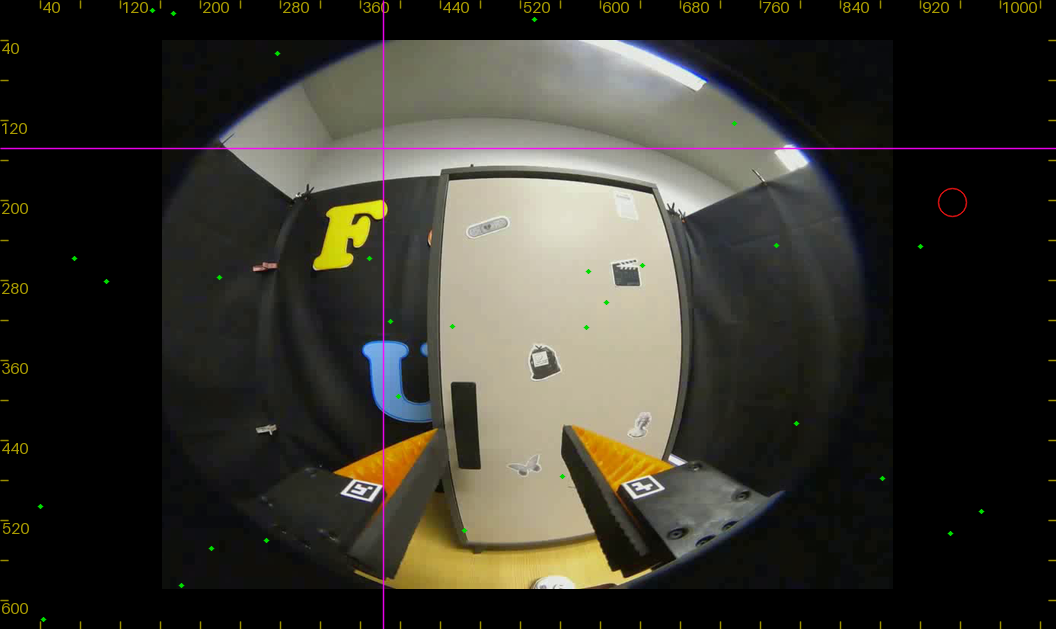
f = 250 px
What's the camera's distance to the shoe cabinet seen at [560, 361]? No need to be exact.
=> approx. 11 inches
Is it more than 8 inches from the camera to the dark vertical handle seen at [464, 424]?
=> yes
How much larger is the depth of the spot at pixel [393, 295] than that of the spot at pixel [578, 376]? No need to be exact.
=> approx. 15 inches
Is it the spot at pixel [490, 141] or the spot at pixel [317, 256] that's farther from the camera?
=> the spot at pixel [490, 141]
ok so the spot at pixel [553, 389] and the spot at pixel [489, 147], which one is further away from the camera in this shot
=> the spot at pixel [489, 147]
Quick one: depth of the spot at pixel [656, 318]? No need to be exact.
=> approx. 12 inches
